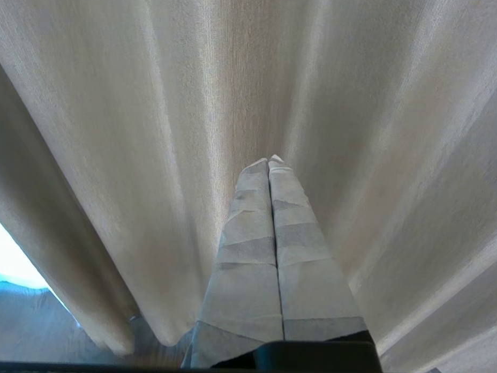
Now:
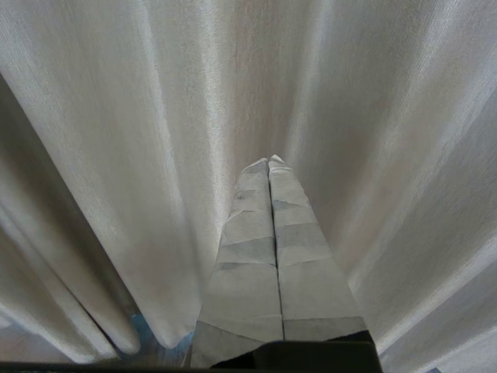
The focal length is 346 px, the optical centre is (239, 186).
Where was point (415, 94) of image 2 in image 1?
[411, 91]
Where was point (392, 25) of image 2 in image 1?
[387, 23]
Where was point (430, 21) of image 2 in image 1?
[425, 19]
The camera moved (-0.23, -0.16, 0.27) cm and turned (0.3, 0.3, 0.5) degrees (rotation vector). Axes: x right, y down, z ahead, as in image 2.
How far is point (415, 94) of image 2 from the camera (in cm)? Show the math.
Same point in image 1: (411, 91)
Lens distortion: small
Without the rotation = (411, 91) rotated by (-0.3, -0.3, -0.5) degrees = (408, 92)
Shift in x = 408 - 415 = -7 px, too small to triangulate
Depth by eye: about 15.2 cm
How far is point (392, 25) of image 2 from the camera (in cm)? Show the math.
Same point in image 1: (387, 23)
Lens distortion: small
Without the rotation = (387, 23) rotated by (-0.3, -0.3, -0.5) degrees = (383, 24)
Shift in x = 383 - 392 = -9 px, too small to triangulate
Depth by eye: about 13.7 cm
